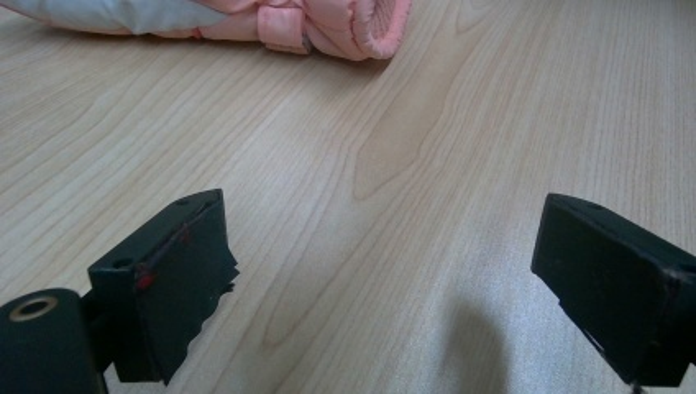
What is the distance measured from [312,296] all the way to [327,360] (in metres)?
0.019

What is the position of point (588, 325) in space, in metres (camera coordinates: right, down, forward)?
(0.051, 0.027, 0.075)

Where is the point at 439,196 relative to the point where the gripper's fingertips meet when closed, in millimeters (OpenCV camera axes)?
(25, -8, 22)

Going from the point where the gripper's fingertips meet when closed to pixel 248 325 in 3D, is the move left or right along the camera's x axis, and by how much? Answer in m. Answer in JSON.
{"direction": "left", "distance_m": 0.039}

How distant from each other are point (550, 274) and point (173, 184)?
12.8 centimetres

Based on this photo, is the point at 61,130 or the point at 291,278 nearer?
the point at 291,278

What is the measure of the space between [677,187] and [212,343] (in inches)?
7.04

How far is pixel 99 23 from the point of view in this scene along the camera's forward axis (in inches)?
7.04

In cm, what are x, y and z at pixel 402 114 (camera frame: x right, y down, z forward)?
(2.5, -3.8, 16.0)

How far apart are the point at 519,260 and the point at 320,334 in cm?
7.0

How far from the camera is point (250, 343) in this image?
0.103 meters

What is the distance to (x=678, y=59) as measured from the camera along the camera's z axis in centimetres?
18.9

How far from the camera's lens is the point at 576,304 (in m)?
0.078

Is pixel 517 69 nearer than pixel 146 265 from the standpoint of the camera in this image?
No

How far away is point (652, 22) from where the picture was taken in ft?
0.692

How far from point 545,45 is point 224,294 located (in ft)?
0.670

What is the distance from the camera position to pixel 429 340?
0.344 feet

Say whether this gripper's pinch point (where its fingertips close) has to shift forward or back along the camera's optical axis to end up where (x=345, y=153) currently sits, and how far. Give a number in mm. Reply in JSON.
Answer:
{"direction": "forward", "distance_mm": 33}

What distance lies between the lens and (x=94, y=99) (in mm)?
163

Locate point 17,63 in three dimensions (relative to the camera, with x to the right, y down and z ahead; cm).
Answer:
(-16.5, -6.7, 17.7)

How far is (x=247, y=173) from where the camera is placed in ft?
0.457

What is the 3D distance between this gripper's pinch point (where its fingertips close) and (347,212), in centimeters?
1.9

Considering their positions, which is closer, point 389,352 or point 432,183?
point 389,352

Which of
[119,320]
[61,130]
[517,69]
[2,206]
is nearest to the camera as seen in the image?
[119,320]

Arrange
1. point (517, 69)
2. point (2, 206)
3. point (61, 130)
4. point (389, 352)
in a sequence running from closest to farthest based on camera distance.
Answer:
point (389, 352) < point (2, 206) < point (61, 130) < point (517, 69)

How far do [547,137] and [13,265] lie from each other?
205 mm

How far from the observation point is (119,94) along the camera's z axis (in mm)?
165
